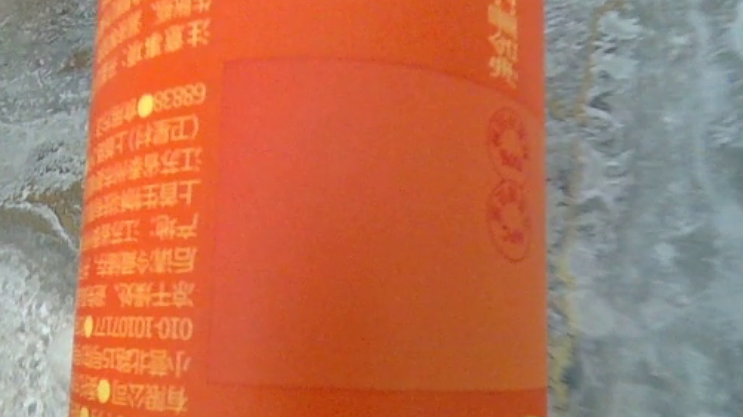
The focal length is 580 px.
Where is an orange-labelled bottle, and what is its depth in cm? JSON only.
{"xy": [317, 286], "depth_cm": 5.2}
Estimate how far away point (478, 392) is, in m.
0.054
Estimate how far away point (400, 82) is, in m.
0.054
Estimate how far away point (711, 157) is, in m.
0.108
